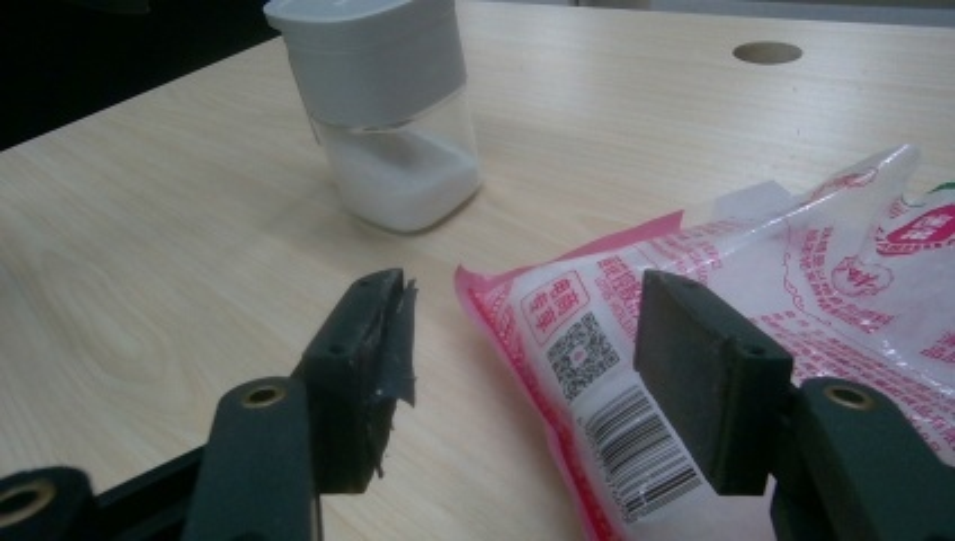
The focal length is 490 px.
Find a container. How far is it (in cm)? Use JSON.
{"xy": [384, 107], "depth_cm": 22.9}
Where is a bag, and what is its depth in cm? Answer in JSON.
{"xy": [609, 348], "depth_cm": 14.1}
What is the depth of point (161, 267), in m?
0.291
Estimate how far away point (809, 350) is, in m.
0.128
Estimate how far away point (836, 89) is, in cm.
33.4
